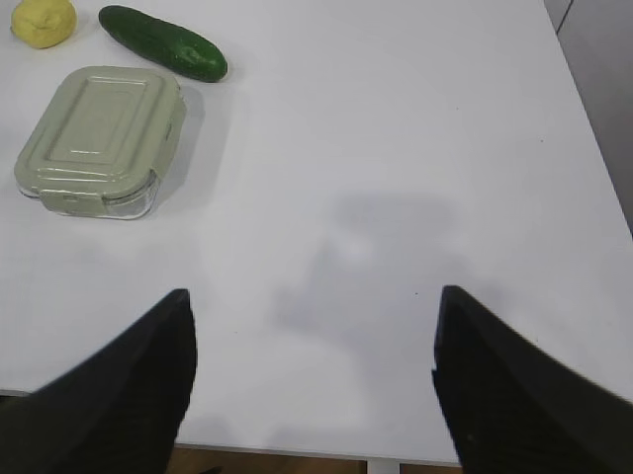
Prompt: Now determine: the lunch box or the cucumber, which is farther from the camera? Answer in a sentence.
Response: The cucumber is further.

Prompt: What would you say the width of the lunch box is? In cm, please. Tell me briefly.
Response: Somewhere near 10.9 centimetres.

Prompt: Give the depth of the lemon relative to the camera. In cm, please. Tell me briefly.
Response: About 51.5 centimetres from the camera.

